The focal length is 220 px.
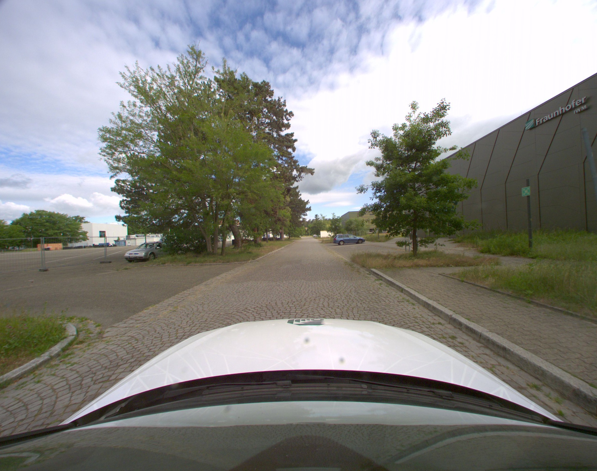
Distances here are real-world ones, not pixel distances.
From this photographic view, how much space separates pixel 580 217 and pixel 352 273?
666 inches

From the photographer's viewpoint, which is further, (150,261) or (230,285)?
(150,261)

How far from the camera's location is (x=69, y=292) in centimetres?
718

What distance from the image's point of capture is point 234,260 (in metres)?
14.2

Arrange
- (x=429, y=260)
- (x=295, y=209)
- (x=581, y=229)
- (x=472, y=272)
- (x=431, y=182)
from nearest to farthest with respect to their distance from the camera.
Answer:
1. (x=472, y=272)
2. (x=429, y=260)
3. (x=431, y=182)
4. (x=581, y=229)
5. (x=295, y=209)

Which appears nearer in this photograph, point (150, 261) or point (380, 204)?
point (380, 204)

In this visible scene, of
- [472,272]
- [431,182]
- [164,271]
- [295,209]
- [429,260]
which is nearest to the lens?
[472,272]

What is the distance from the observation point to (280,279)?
777 centimetres

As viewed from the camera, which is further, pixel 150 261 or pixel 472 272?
pixel 150 261

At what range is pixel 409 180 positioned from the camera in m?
10.2

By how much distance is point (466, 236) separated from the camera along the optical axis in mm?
20964

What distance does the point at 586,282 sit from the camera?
382 centimetres

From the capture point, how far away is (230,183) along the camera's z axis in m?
12.6

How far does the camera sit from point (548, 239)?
11.8 m

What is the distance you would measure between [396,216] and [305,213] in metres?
48.1

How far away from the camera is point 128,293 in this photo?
674cm

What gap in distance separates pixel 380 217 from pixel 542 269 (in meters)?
7.27

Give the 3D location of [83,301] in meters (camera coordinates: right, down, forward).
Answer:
(-5.95, 1.81, 6.05)

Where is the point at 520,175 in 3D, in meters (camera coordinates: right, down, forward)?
(17.67, -4.73, 18.09)

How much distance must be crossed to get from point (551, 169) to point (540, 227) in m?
4.89

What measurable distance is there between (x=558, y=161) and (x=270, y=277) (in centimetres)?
2112

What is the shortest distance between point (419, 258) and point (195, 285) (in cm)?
917

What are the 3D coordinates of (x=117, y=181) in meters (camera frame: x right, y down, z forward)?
(-13.95, -3.92, 16.78)
